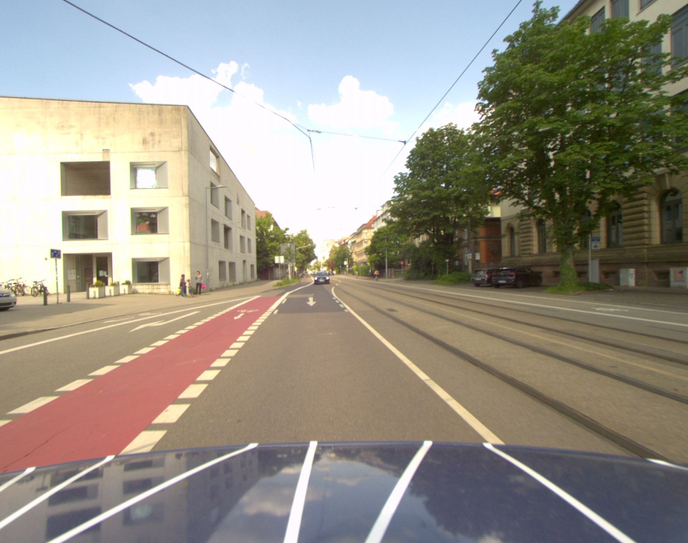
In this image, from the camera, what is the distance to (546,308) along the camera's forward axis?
44.7 feet

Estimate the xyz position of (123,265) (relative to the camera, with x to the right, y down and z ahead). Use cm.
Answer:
(-1584, -43, 2279)

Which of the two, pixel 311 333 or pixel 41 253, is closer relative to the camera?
pixel 311 333

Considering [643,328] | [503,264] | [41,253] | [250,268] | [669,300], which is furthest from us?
[250,268]

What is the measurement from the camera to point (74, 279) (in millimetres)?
23499

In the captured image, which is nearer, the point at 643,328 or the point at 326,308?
the point at 643,328

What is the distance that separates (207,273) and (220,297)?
476cm

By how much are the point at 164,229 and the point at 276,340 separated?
19.7 m

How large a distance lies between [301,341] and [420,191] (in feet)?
91.0

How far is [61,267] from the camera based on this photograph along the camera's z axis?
22251mm

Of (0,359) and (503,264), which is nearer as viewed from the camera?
(0,359)

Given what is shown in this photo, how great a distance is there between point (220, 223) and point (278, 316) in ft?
73.5

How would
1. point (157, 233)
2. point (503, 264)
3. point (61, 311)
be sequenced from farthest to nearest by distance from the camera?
point (503, 264) → point (157, 233) → point (61, 311)

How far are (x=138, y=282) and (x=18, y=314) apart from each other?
1087 cm

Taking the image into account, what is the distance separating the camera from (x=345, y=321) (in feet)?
35.7

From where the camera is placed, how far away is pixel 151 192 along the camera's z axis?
22.9 metres

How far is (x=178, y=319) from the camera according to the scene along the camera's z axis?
12.1m

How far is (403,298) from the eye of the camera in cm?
1870

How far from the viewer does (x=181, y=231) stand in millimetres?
23180

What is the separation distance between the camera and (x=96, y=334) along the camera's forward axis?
9380 millimetres

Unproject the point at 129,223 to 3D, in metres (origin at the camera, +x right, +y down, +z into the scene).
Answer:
(-15.40, -3.45, 22.84)

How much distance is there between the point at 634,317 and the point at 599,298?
7.05 m

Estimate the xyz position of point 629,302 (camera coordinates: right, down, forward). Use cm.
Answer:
(1168, 130, 1517)
